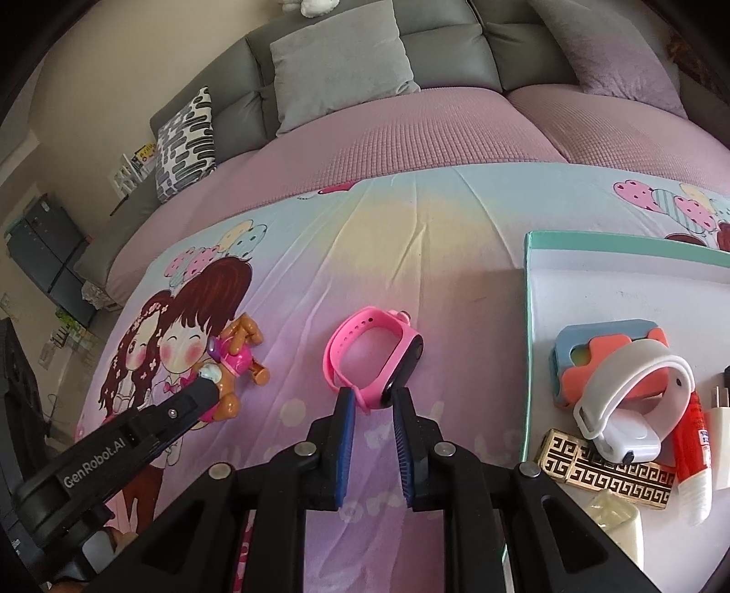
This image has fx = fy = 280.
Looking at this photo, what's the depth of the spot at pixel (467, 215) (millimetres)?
Approx. 200 millimetres
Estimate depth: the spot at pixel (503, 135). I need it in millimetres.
Approx. 293 millimetres
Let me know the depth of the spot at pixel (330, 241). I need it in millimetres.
Approx. 238 millimetres
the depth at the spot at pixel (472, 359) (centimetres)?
Approx. 14.3 centimetres
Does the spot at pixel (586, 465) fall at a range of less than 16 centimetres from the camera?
Yes
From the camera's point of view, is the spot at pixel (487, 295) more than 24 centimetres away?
No
